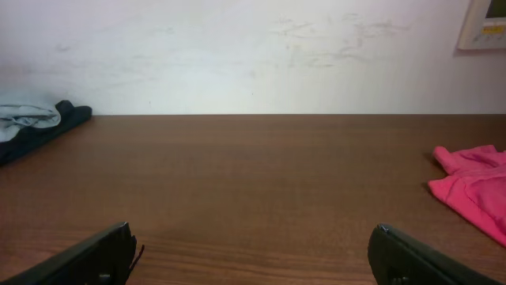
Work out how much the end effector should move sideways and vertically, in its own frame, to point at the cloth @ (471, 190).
Right: 0.288 metres and down: 0.125 metres
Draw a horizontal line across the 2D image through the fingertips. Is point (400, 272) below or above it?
Below
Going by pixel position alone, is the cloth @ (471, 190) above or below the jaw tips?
Above
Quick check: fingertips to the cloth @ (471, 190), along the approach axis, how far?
0.206 metres
